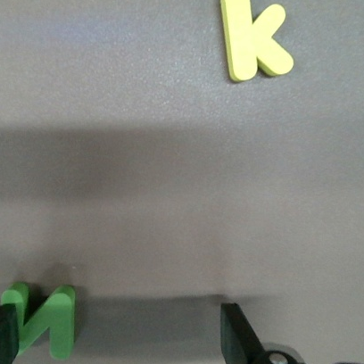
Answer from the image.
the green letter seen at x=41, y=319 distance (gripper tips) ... 3.8cm.
